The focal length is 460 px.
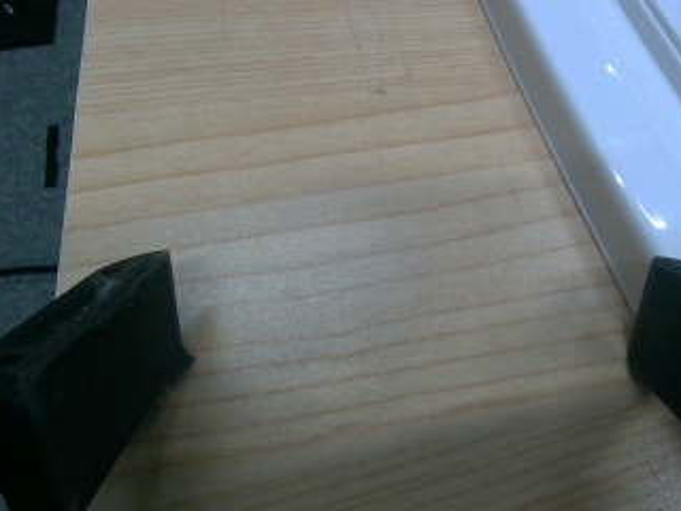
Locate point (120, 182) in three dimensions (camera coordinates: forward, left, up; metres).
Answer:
(0.120, 0.056, 0.019)

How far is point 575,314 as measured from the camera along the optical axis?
0.102 m

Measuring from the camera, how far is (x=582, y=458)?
9.0 centimetres

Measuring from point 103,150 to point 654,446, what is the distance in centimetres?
14.6

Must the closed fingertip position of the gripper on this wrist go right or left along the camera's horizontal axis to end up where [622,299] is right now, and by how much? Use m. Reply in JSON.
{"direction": "right", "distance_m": 0.050}

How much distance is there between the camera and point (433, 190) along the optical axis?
0.116 m

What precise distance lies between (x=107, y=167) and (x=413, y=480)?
105 millimetres

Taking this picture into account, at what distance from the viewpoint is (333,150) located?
12.2 cm

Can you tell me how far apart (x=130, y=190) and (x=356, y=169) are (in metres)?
0.057

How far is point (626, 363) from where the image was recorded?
0.097 meters

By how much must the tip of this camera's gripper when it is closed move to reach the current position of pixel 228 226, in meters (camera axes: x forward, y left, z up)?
(0.001, 0.042, 0.015)

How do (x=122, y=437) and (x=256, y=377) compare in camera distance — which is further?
(x=256, y=377)

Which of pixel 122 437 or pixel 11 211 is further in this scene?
pixel 11 211

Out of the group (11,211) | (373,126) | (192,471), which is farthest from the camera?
(11,211)

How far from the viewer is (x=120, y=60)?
0.449 feet

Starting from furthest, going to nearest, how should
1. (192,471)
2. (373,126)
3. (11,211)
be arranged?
(11,211) → (373,126) → (192,471)

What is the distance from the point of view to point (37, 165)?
87.3 centimetres

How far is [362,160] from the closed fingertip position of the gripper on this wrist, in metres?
0.034

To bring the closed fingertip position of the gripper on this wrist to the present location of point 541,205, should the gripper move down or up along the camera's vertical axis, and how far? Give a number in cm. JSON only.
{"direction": "up", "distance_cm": 2.0}

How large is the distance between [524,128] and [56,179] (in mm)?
932

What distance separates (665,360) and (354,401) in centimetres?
5.8

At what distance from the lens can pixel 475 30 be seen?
138 mm

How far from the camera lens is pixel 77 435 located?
0.063m

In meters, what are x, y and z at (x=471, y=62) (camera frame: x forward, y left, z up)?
(0.133, -0.038, 0.056)

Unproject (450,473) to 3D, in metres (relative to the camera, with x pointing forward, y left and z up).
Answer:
(0.090, -0.022, -0.043)

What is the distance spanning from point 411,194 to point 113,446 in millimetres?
82
